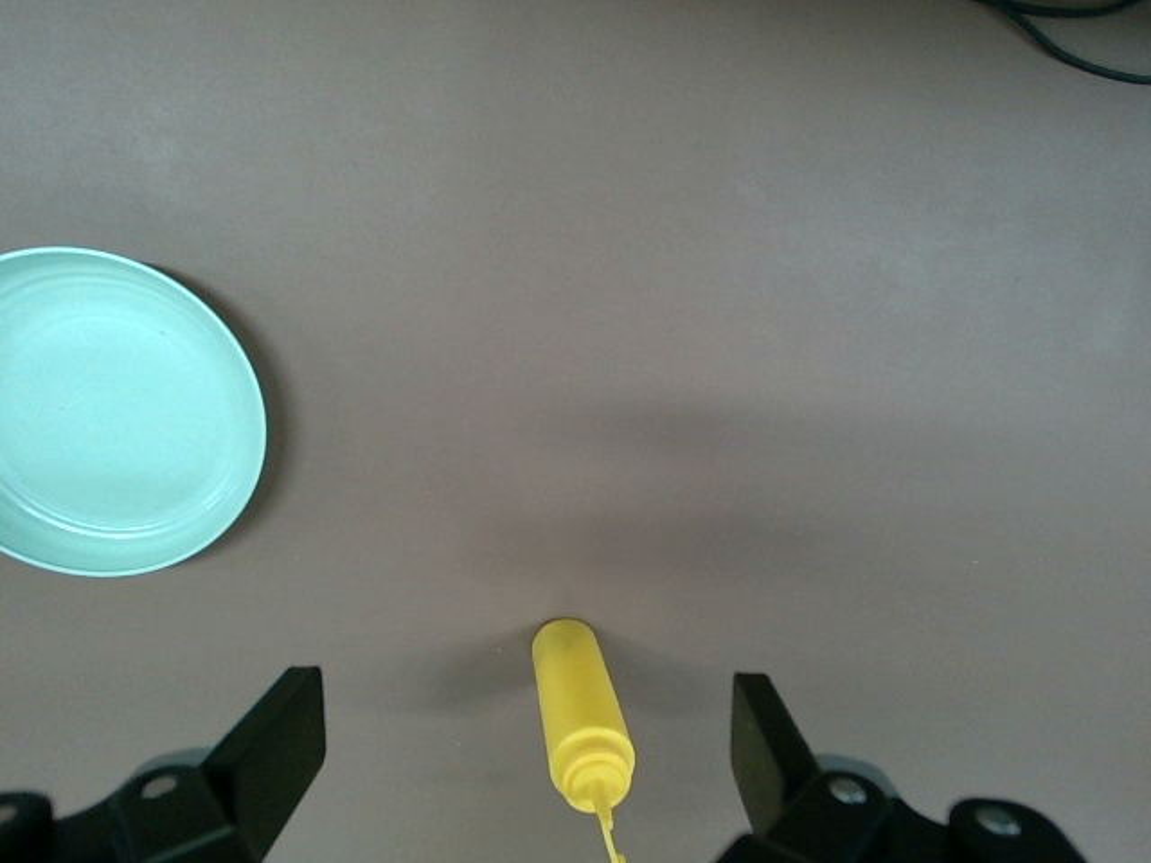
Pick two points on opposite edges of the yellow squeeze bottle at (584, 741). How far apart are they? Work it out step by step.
Physical span ≈ 4.5 cm
Endpoints: (548, 747), (626, 735)
Span in the image = √((626 − 548)² + (747 − 735)²) = 79 px
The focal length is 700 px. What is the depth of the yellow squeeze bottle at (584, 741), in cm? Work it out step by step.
Distance from the camera = focal length × physical span / span in the image = 700 × 4.5 / 79 = 39.9 cm
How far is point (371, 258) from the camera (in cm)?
43.5
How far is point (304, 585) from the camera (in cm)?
47.7
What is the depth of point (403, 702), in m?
0.506
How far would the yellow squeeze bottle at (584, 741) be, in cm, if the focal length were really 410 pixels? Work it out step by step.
Distance from the camera = focal length × physical span / span in the image = 410 × 4.5 / 79 = 23.4 cm
